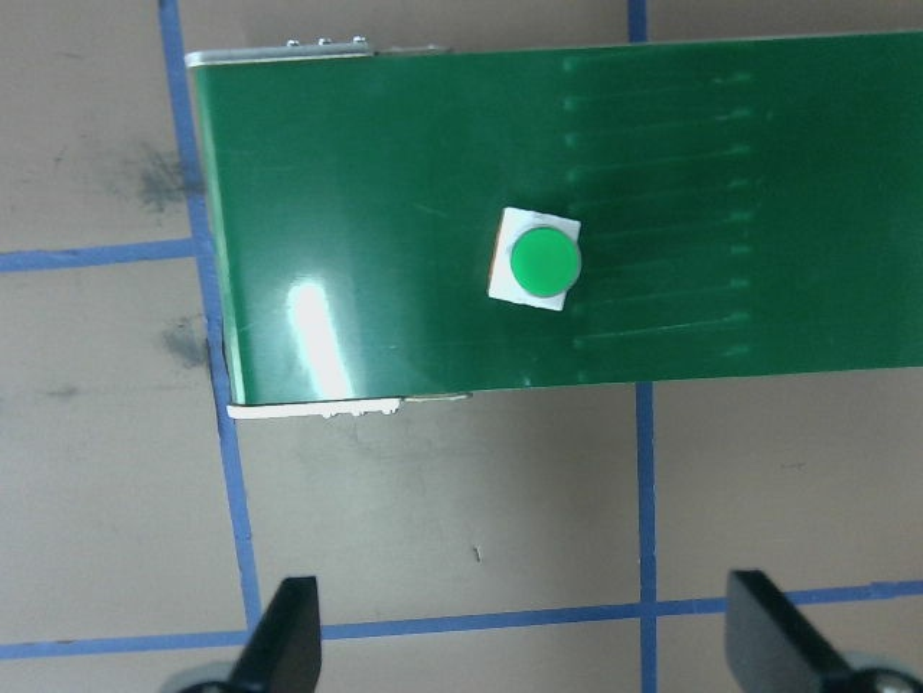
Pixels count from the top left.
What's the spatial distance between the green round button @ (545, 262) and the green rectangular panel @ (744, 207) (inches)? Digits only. 3.9
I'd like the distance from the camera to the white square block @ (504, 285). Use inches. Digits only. 12.0
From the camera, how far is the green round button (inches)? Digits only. 11.3
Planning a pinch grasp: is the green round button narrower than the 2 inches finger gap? Yes
